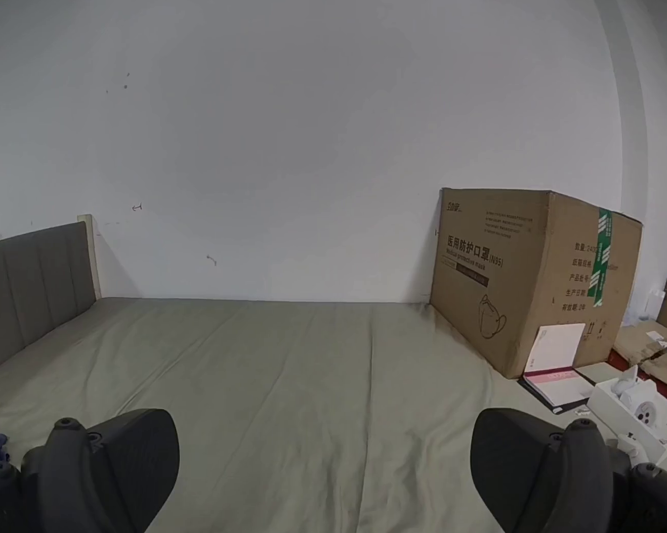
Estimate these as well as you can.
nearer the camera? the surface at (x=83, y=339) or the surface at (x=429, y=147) the surface at (x=83, y=339)
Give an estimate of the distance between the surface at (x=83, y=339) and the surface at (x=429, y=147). approx. 56.1 inches
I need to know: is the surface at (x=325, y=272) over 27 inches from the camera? yes
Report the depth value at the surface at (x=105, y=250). approx. 40.4 inches
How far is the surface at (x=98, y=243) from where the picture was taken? approx. 39.9 inches
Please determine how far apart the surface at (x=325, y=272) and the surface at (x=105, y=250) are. approx. 38.9 inches
